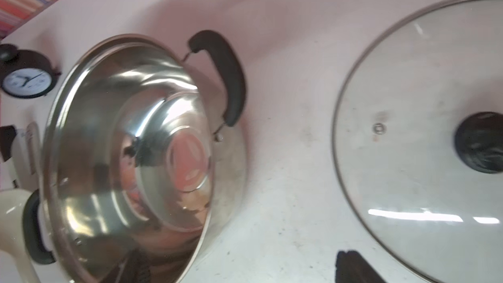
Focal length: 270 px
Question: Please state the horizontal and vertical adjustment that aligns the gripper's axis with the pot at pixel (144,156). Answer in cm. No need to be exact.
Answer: Move the gripper 17 cm to the left and 15 cm down.

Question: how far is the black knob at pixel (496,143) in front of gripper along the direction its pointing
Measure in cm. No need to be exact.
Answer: 11 cm ahead.

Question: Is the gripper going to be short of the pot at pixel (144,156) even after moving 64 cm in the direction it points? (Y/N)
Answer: N

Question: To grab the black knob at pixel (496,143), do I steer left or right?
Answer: It's right for the black knob at pixel (496,143).

